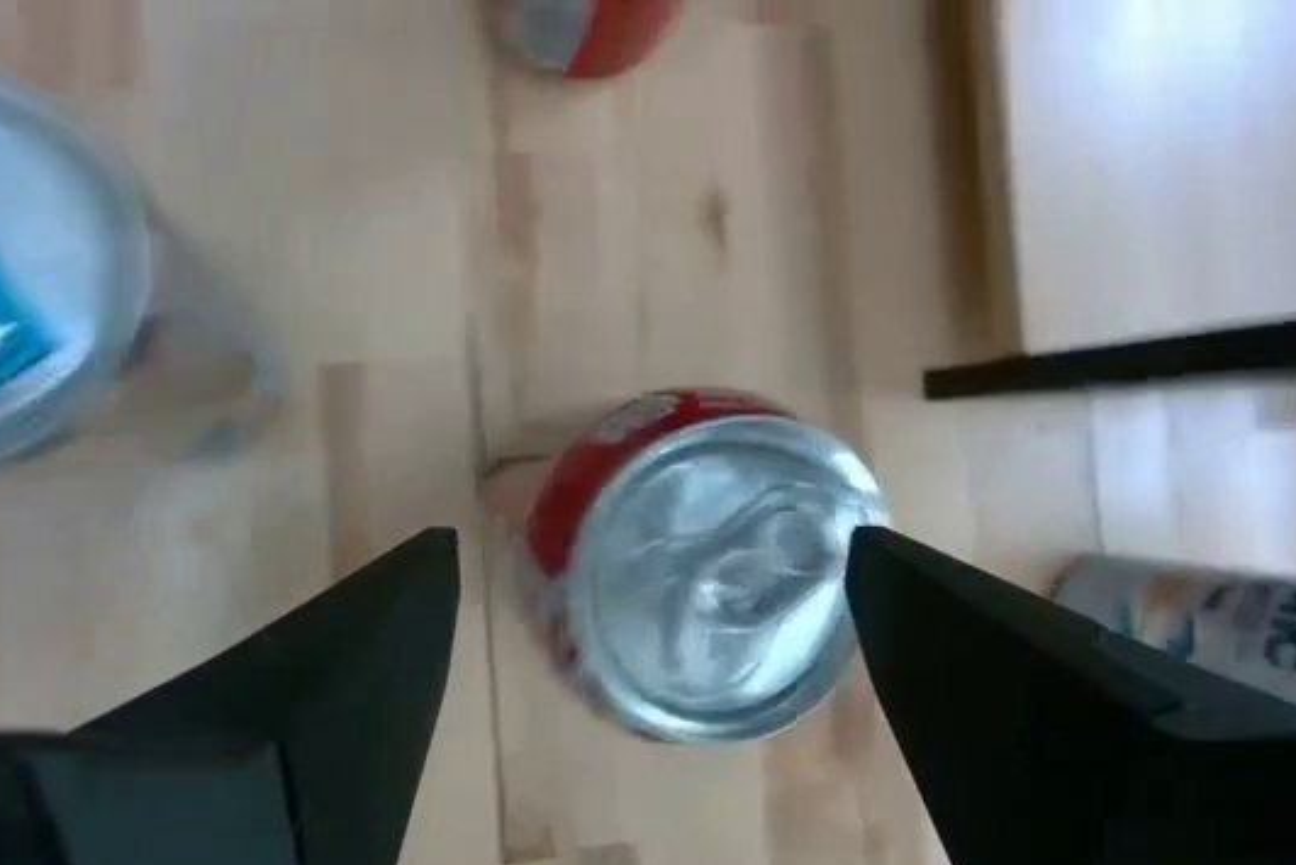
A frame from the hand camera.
Query: How much is the width of the red cola can in metres?
Result: Approximately 0.061 metres.
Query: Please tell me the depth of the red cola can as seen from the camera. Use metres.
Result: The red cola can sits about 0.127 metres away.
